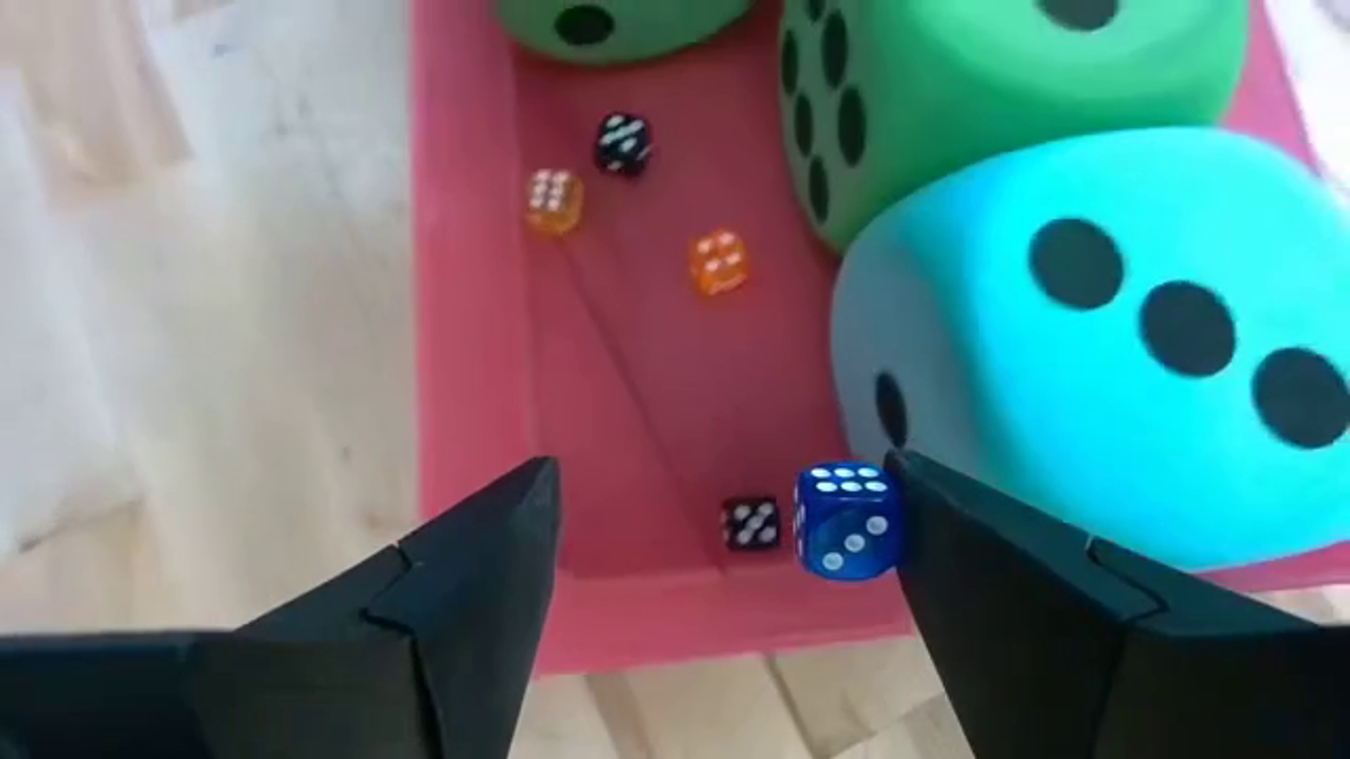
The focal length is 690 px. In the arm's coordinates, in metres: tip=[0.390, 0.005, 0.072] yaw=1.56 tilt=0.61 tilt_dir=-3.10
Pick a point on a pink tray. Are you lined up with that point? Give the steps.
Pink tray: pixel (631, 612)
Where the gripper would land if it went straight down: (721, 519)
Error right in the image ~ -0.024 m
Error up in the image ~ -0.024 m
Image right, in the arm's axes = (cos(yaw), sin(yaw)) = (cos(1.56), sin(1.56)) = (0.011, 1.000)
Image up, in the arm's axes = (-sin(yaw), cos(yaw)) = (-1.000, 0.011)
Move = error right * image right + error up * image up = -0.024 * (0.011, 1.000) + (-0.024) * (-1.000, 0.011) = (0.024, -0.024) m
Goal = tip + move = (0.390, 0.005) + (0.024, -0.024) = (0.414, -0.019) m
Distance to move = sqrt(0.024**2 + (-0.024)**2) = 0.034 m
Lined up (within 0.02 m)? 0.034 >= 0.02, so no
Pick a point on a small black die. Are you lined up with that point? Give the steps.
Small black die: pixel (751, 523)
Where the gripper would land if it went straight down: (721, 519)
Error right in the image ~ 0.008 m
Error up in the image ~ -0.001 m
Image right, in the arm's axes = (cos(yaw), sin(yaw)) = (cos(1.56), sin(1.56)) = (0.011, 1.000)
Image up, in the arm's axes = (-sin(yaw), cos(yaw)) = (-1.000, 0.011)
Move = error right * image right + error up * image up = 0.008 * (0.011, 1.000) + (-0.001) * (-1.000, 0.011) = (0.001, 0.008) m
Goal = tip + move = (0.390, 0.005) + (0.001, 0.008) = (0.391, 0.013) m
Distance to move = sqrt(0.001**2 + 0.008**2) = 0.008 m
Lined up (within 0.02 m)? 0.008 < 0.02, so yes
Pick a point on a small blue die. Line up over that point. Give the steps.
Small blue die: pixel (849, 517)
Where the gripper would land if it went straight down: (721, 519)
Error right in the image ~ 0.015 m
Error up in the image ~ -0.004 m
Image right, in the arm's axes = (cos(yaw), sin(yaw)) = (cos(1.56), sin(1.56)) = (0.011, 1.000)
Image up, in the arm's axes = (-sin(yaw), cos(yaw)) = (-1.000, 0.011)
Move = error right * image right + error up * image up = 0.015 * (0.011, 1.000) + (-0.004) * (-1.000, 0.011) = (0.004, 0.015) m
Goal = tip + move = (0.390, 0.005) + (0.004, 0.015) = (0.394, 0.020) m
Distance to move = sqrt(0.004**2 + 0.015**2) = 0.016 m
Lined up before the move (within 0.02 m)? 0.016 < 0.02, so yes
